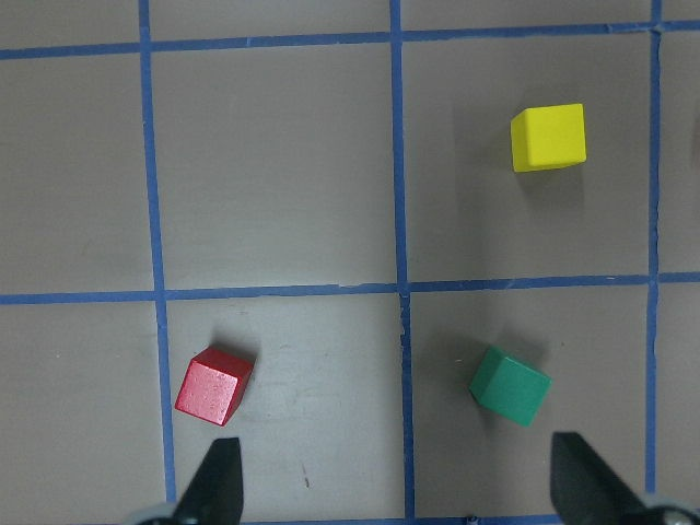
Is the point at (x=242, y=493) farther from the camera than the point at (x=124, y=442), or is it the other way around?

The point at (x=124, y=442) is further.

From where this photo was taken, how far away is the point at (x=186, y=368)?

Maybe 48.0 cm.

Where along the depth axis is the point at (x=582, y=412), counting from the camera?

Roughly 48.1 cm.

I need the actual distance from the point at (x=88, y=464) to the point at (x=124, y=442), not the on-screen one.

Looks like 4.3 cm.

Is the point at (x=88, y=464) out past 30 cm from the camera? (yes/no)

Yes

